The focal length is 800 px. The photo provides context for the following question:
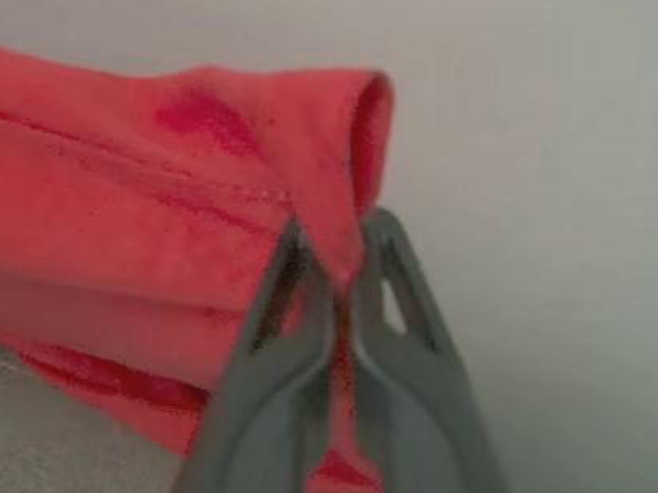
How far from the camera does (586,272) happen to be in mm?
309

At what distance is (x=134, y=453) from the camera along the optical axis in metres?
0.264

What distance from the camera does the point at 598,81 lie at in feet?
0.809

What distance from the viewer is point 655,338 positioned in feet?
1.067

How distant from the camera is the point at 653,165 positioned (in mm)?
263

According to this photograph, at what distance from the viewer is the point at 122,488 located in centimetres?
25.3

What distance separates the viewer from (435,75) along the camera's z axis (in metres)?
0.262

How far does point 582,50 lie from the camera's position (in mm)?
240

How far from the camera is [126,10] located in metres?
0.279
